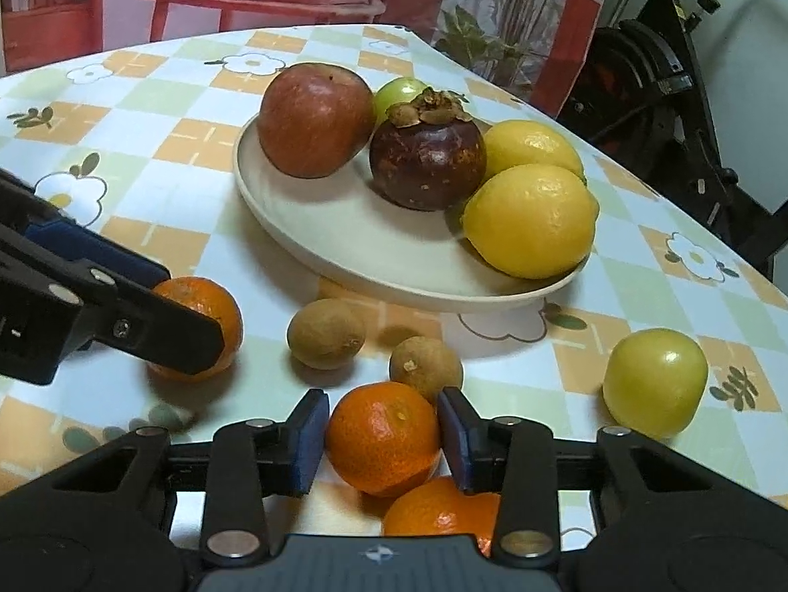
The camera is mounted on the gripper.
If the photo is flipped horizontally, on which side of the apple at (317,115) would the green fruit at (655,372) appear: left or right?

Left.

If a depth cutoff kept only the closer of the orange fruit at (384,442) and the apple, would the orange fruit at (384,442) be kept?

Yes.

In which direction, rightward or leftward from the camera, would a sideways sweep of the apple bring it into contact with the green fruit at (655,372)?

Rightward.

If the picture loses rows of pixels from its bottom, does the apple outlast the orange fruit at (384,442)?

Yes.

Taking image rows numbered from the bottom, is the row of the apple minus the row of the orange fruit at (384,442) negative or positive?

Positive.

